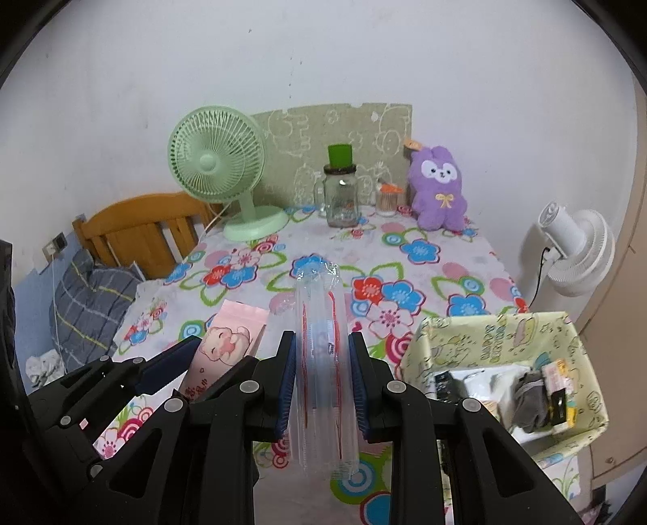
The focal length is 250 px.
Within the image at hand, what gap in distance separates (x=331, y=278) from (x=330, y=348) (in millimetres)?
36

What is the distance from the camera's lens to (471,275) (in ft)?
1.291

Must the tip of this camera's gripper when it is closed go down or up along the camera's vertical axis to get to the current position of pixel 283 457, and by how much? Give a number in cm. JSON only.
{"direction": "down", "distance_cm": 15.0}

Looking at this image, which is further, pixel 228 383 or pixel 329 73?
pixel 329 73

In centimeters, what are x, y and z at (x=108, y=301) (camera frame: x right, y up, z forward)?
(-80.5, -9.4, 68.5)

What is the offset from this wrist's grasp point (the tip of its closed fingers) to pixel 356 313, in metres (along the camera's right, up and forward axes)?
(0.050, -0.016, 0.230)

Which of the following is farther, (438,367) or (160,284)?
(160,284)

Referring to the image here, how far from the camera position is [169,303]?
41.1cm

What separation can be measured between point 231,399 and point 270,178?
67.6 cm

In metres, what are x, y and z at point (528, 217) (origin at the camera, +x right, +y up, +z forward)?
(0.675, 0.196, 0.587)

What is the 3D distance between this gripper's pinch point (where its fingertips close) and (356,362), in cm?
3.6

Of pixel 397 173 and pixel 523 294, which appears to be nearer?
pixel 397 173

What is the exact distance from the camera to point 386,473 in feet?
0.595

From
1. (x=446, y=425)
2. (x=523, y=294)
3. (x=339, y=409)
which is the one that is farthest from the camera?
(x=523, y=294)

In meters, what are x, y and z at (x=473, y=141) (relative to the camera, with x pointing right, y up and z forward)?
(0.406, 0.363, 0.500)

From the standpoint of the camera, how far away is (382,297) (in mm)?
379

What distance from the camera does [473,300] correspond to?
347mm

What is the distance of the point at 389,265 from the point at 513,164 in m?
0.531

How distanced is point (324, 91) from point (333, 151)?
19.6 cm

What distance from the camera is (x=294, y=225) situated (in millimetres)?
604

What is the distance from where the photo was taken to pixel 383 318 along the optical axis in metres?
0.345

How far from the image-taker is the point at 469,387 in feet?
0.691

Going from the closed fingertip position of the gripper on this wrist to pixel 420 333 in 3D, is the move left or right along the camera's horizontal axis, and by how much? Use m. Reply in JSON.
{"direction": "right", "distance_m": 0.086}

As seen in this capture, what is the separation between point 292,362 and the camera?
10.0 cm

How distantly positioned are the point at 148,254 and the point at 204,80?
27.34 inches

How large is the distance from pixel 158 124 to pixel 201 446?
863mm

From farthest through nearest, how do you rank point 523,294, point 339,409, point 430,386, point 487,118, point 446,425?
1. point 523,294
2. point 487,118
3. point 430,386
4. point 339,409
5. point 446,425
